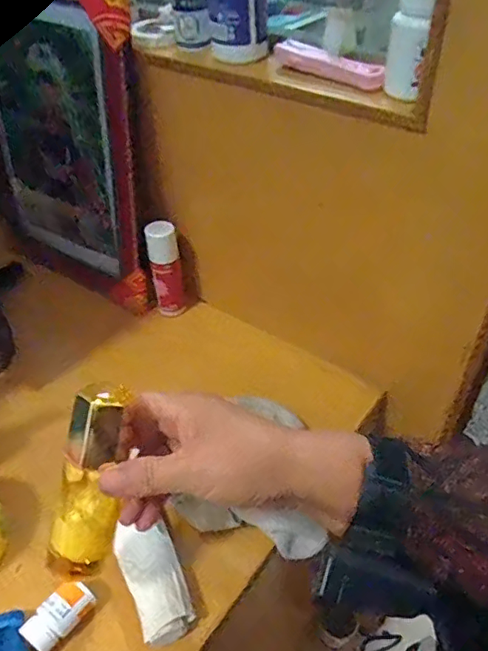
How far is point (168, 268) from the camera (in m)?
0.61
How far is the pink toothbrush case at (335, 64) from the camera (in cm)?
43.8
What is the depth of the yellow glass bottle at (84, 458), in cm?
33.0
